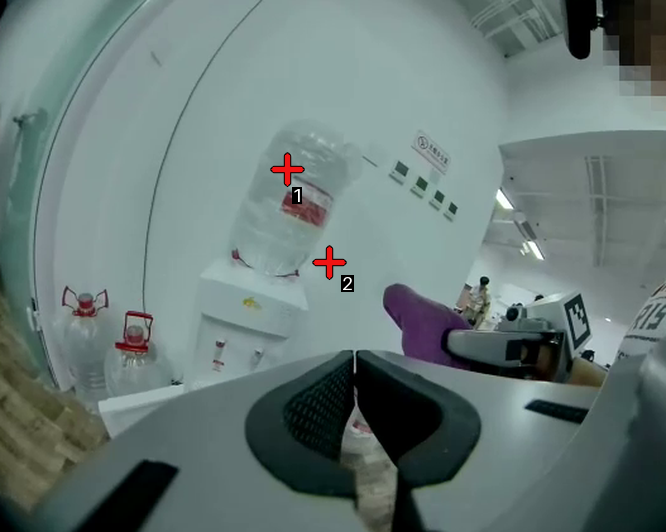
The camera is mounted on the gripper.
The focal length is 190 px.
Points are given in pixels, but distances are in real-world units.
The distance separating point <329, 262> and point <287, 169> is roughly 16.9 inches.
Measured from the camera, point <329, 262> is 31.4 inches away.
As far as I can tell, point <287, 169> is 17.6 inches from the camera.
